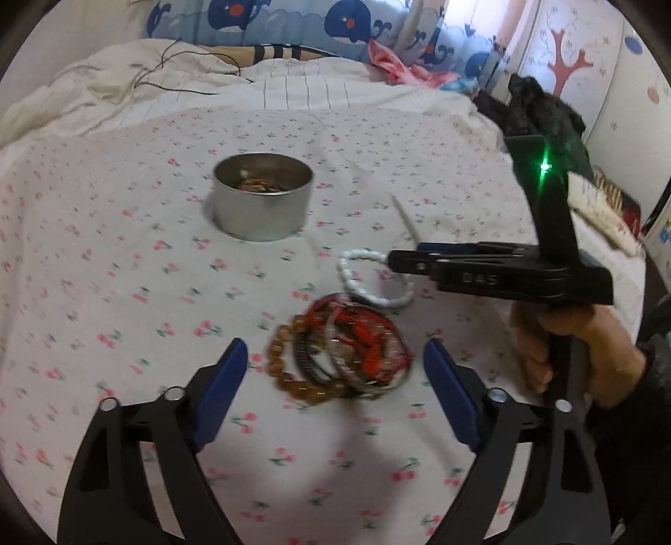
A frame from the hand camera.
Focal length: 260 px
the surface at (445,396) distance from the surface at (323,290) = 13 cm.
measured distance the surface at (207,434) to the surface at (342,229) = 21 cm.
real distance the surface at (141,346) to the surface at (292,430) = 12 cm.
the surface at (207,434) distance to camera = 6 cm.
